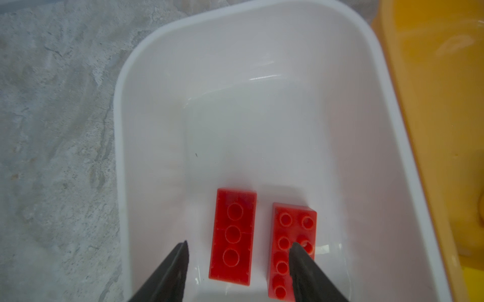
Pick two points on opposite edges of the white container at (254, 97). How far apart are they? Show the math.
Real size ≈ 16.4 cm
Edges: (116, 161), (410, 148)
Size in pixels = sqrt((410 - 116)^2 + (161 - 148)^2) = 294 px
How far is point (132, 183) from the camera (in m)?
0.107
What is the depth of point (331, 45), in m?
0.116
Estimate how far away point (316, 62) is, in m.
0.135
